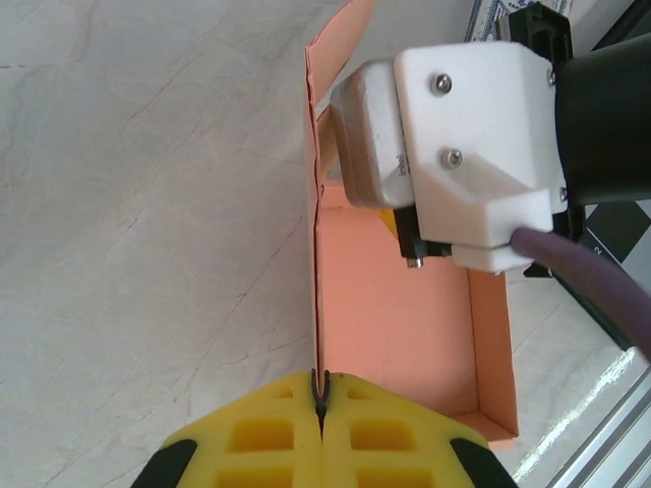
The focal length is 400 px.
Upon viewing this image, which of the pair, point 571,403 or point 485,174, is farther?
point 571,403

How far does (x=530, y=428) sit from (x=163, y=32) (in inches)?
14.64

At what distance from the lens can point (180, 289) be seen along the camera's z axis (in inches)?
9.68

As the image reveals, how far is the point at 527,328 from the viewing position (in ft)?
0.962

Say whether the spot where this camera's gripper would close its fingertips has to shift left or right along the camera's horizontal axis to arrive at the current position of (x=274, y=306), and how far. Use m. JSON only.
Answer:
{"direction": "left", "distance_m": 0.030}

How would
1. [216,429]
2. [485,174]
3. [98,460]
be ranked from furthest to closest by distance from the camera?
[98,460] > [485,174] > [216,429]

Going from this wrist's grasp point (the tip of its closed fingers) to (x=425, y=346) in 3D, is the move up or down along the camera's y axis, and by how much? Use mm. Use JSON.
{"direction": "down", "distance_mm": 29}

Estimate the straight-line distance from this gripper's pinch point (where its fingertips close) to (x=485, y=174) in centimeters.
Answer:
7.1

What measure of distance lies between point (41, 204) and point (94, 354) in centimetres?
9.3

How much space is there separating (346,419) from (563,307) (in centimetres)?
29.4

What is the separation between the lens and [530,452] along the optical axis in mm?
291

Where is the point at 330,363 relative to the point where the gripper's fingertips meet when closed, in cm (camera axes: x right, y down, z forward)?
(0.6, 3.8, 15.4)

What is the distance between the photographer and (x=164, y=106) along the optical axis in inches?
9.71

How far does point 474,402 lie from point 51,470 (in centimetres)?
25.7

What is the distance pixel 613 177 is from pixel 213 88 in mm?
221

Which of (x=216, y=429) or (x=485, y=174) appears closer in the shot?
(x=216, y=429)

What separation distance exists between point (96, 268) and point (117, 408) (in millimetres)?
84

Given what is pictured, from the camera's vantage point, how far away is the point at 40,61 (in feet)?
0.766

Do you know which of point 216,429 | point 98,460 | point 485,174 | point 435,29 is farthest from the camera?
point 435,29

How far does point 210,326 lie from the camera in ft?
0.816

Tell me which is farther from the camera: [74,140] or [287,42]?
[287,42]

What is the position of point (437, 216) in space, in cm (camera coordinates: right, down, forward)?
(3.2, -0.8, 10.9)

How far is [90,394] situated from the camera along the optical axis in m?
0.234

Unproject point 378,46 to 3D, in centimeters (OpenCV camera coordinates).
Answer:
(4.1, -13.8, 27.6)

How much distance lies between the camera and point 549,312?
297 mm

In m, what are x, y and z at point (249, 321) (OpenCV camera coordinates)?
(-0.044, 0.049, 0.254)

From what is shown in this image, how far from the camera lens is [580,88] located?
0.120 meters
